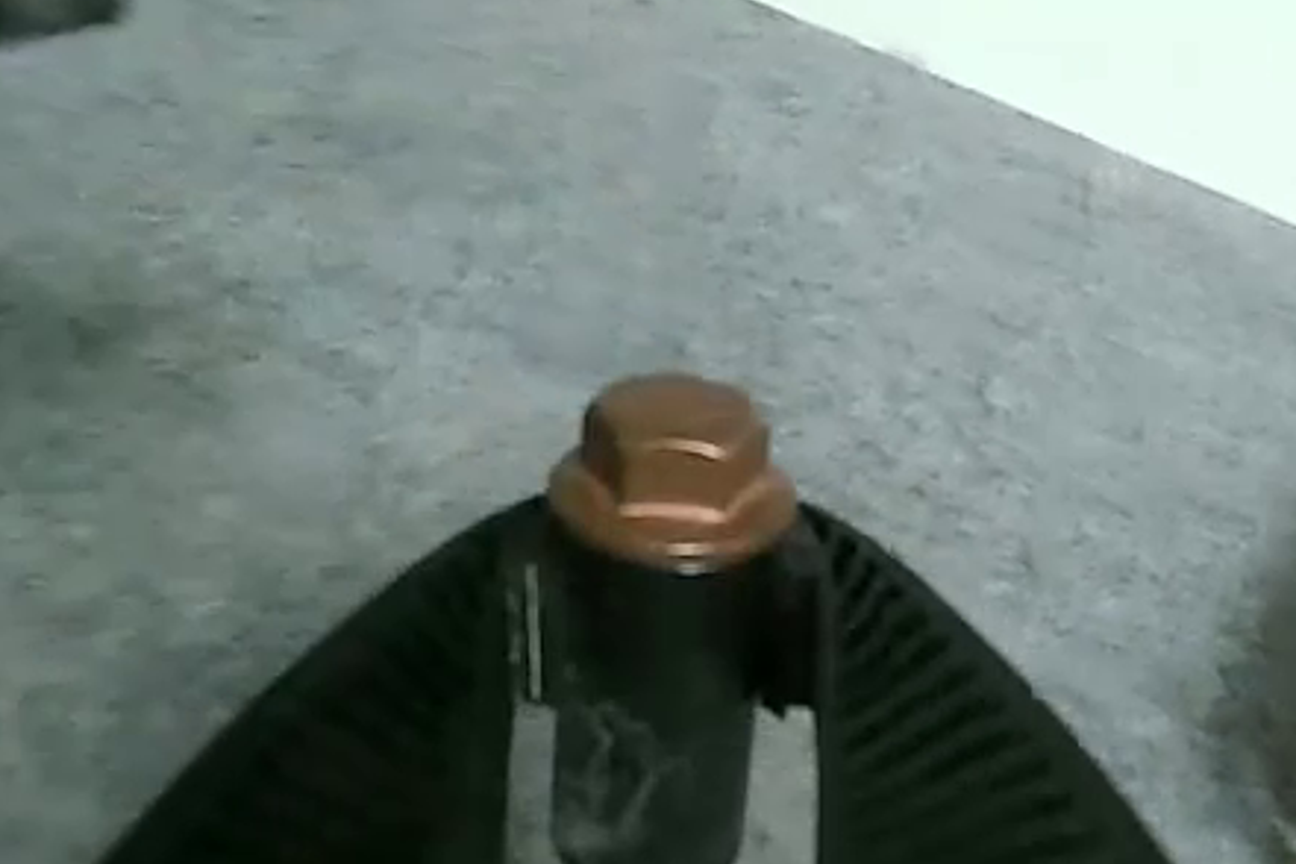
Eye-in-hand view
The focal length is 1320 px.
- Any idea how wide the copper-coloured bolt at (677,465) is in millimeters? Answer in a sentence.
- In reality, the copper-coloured bolt at (677,465) is 20 mm wide.
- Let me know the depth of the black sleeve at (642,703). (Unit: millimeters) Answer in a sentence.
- The camera is separated from the black sleeve at (642,703) by 114 mm.
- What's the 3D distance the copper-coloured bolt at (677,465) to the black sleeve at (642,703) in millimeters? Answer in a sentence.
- The distance from the copper-coloured bolt at (677,465) to the black sleeve at (642,703) is 21 mm.
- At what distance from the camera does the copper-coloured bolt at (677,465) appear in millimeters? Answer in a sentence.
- The copper-coloured bolt at (677,465) appears at a camera distance of 111 mm.
